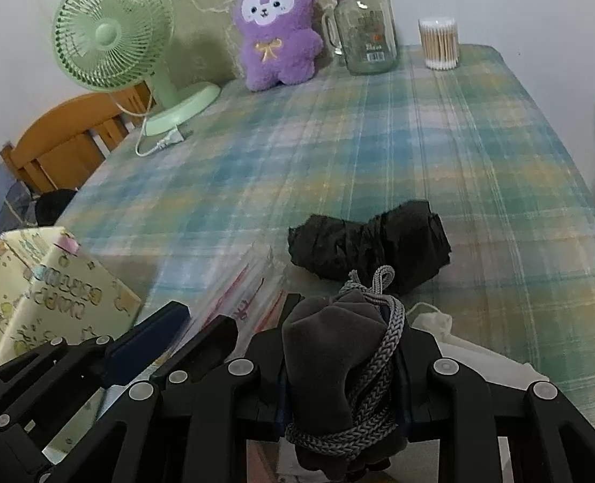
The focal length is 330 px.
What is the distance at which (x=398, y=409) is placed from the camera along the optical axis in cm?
7.2

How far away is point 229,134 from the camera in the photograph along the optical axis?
422 millimetres

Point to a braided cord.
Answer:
(379, 352)

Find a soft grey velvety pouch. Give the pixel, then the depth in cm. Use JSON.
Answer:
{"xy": [328, 357], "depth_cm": 7.6}

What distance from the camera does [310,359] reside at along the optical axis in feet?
0.252

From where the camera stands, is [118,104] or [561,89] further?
[118,104]

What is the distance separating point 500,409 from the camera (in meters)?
0.061

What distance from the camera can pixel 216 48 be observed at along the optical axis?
1.832ft

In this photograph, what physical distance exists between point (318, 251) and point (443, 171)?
134 millimetres

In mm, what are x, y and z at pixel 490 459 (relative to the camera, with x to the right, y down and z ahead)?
(34, 42, 44)

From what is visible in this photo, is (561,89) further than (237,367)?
Yes

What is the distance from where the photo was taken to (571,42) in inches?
13.88

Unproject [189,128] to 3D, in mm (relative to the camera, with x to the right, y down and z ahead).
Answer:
(-177, -176, 489)

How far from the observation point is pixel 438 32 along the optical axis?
0.348 metres

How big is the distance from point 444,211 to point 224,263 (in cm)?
17.5

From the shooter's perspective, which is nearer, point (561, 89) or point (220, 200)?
point (220, 200)

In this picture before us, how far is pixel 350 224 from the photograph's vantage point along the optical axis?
209 millimetres

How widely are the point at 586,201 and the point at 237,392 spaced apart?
0.880 feet

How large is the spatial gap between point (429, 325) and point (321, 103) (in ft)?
1.114
